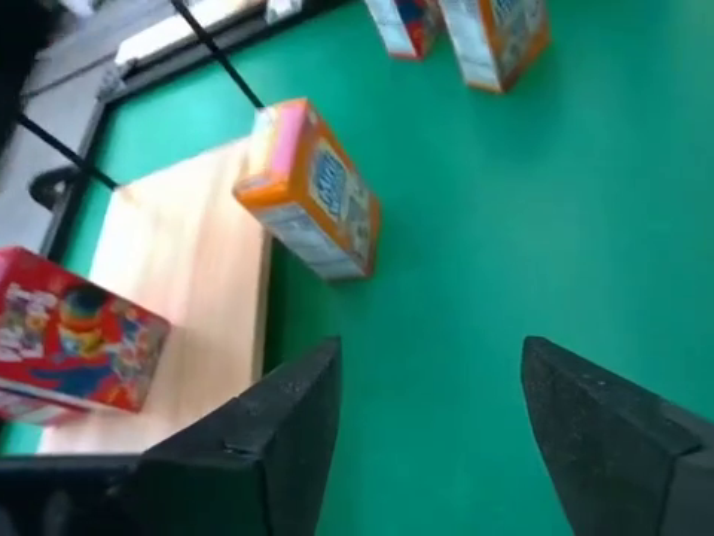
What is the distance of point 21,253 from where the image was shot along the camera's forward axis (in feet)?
1.00

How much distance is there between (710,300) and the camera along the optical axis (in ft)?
0.87

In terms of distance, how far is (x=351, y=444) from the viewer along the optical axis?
0.32 metres

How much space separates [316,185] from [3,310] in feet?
0.64

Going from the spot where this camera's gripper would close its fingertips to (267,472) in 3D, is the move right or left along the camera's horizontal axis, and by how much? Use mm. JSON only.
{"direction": "left", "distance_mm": 29}

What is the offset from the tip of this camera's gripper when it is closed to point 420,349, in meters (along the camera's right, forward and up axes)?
(0.027, 0.224, -0.036)

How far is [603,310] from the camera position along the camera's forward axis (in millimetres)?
291

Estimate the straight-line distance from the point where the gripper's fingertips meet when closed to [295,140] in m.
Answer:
0.22

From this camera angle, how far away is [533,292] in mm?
316

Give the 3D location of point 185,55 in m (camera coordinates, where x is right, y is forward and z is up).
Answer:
(-0.241, 0.696, 0.299)

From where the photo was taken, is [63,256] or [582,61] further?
[63,256]

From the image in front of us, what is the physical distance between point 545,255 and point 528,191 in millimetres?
57

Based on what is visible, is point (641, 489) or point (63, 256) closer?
point (641, 489)

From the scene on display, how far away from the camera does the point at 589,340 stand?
28.5 cm

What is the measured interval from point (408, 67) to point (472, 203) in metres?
0.19

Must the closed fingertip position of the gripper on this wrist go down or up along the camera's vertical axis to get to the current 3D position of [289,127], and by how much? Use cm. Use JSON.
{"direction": "up", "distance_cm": 10.8}

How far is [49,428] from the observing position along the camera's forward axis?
1.282 ft

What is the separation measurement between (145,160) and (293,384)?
0.61 meters

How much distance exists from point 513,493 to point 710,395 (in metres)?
0.12

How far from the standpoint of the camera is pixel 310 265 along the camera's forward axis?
36.7 centimetres

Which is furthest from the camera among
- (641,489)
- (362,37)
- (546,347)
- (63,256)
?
(63,256)

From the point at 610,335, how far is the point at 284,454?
0.885 ft

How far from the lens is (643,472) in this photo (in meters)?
0.06

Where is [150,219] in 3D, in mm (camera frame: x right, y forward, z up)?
(-195, 470, 46)

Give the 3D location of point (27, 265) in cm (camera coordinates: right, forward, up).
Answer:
(-20.1, 30.6, 0.1)

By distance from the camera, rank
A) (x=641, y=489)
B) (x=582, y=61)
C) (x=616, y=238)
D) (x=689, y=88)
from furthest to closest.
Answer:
(x=582, y=61), (x=689, y=88), (x=616, y=238), (x=641, y=489)

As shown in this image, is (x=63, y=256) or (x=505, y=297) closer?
(x=505, y=297)
